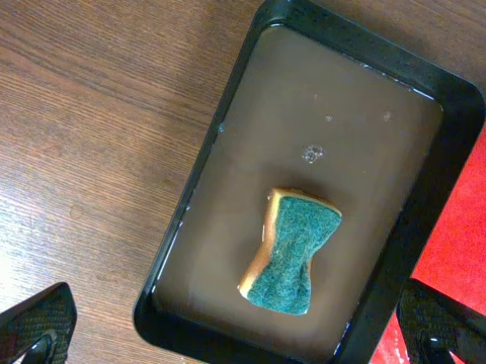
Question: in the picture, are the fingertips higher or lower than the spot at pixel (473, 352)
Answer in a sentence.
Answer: In the picture, the fingertips appear higher than the spot at pixel (473, 352).

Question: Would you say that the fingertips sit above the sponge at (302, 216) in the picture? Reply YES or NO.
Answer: NO.

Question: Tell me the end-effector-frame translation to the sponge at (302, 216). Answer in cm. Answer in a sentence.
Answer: In the end effector's own frame, reaching the sponge at (302, 216) takes a move of 4.9 centimeters right, 6.1 centimeters down and 14.2 centimeters forward.

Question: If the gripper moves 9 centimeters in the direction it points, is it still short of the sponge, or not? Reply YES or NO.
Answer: YES

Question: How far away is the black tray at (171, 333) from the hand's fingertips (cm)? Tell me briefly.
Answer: About 19.5 centimeters from the black tray.

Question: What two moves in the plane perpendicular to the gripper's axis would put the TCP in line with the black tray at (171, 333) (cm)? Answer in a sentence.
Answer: Move the gripper 5.3 centimeters left and 15.1 centimeters down.

